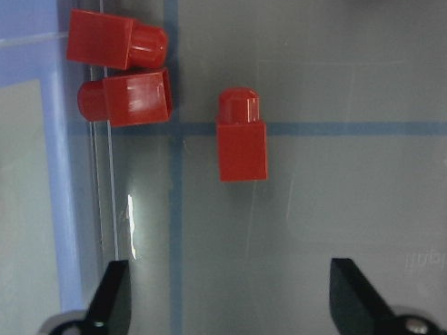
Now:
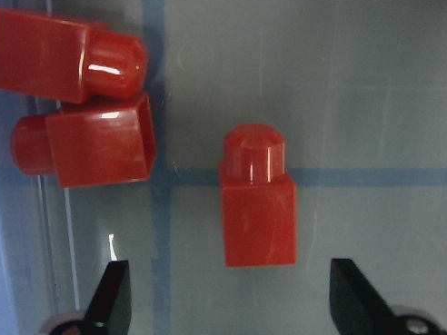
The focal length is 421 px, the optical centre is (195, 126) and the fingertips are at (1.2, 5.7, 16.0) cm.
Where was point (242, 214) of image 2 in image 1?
[230, 145]
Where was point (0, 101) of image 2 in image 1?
[71, 71]
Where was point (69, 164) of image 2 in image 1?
[117, 110]
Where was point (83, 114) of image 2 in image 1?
[127, 77]
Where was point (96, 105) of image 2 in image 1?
[135, 72]
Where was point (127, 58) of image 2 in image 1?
[155, 41]
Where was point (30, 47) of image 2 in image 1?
[94, 33]
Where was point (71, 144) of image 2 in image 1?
[118, 96]
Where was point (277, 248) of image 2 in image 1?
[254, 167]
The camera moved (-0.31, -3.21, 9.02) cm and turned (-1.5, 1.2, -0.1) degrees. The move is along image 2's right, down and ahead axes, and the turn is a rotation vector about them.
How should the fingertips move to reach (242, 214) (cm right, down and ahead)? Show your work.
In image 1: (230, 145)
Lens distortion: small
With the camera's turn undone = (230, 145) rotated by (1.5, -1.2, 0.1) degrees = (221, 134)
Parallax in y = 134 - 214 = -80 px
Pixels from centre = 134 - 126 = 8 px
Depth = (focal length * move down - pixels from centre * move ahead) / parallax = (421 * (-3.21) - 8 * 9.02) / (-80) = (-1351.41 - 72.16) / (-80) = -1423.57 / (-80) = 17.8 cm
Right of the camera = (x - centre x) * depth / focal length = (242 - 195) * 17.8 / 421 = 2.0 cm
Down from the camera = (y - centre y) * depth / focal length = (214 - 126) * 17.8 / 421 = 3.7 cm
From the fingertips = (right, down, depth) - fingertips = (2.0, 3.7, 17.8) - (1.2, 5.7, 16.0) = (0.8, -2.0, 1.8) cm
Is that point where the fingertips would close? no
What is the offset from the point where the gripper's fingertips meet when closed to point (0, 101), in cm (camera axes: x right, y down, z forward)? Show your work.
In image 1: (71, 71)
Lens distortion: small
With the camera's turn undone = (71, 71) rotated by (1.5, -1.2, 0.1) degrees = (61, 59)
Parallax in x = 61 - 0 = 61 px
Pixels from centre = 61 - 195 = -134 px
Depth = (focal length * move right - pixels from centre * move ahead) / parallax = (421 * (-0.31) - (-134) * 9.02) / 61 = (-130.51 - (-1208.68)) / 61 = 1078.17 / 61 = 17.7 cm
Right of the camera = (x - centre x) * depth / focal length = (0 - 195) * 17.7 / 421 = -8.2 cm
Down from the camera = (y - centre y) * depth / focal length = (101 - 126) * 17.7 / 421 = -1.1 cm
From the fingertips = (right, down, depth) - fingertips = (-8.2, -1.1, 17.7) - (1.2, 5.7, 16.0) = (-9.4, -6.8, 1.7) cm
Is that point where the fingertips would close? no
